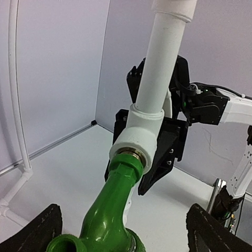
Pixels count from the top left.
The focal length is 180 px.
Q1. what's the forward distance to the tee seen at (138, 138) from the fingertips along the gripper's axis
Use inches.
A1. 2.6 in

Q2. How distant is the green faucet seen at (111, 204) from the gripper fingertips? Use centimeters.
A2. 1.3 cm

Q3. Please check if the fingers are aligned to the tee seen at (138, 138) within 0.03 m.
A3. yep

